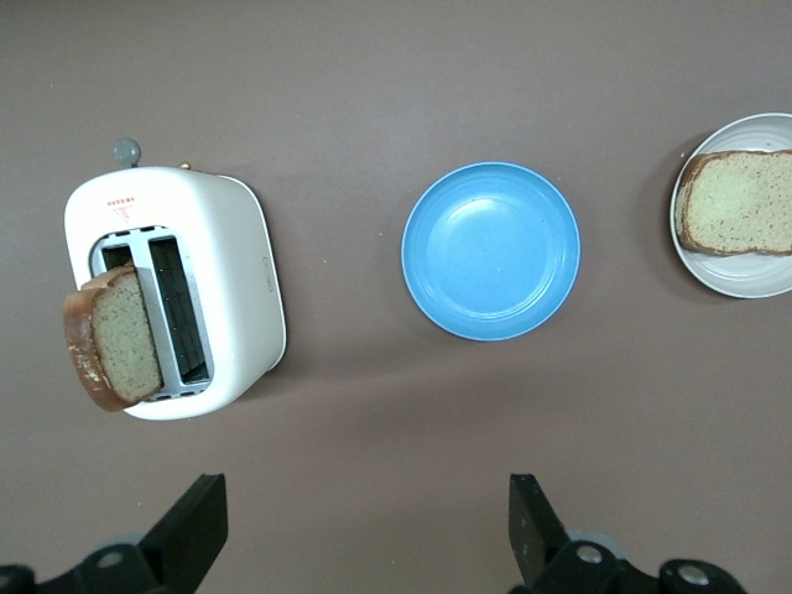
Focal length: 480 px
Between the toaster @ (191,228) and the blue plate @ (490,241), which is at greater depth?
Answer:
the blue plate
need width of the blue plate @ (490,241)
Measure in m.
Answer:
around 0.197 m
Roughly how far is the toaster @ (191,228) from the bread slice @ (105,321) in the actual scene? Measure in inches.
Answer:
around 3.9 in
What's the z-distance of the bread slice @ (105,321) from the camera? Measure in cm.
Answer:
around 36.0 cm
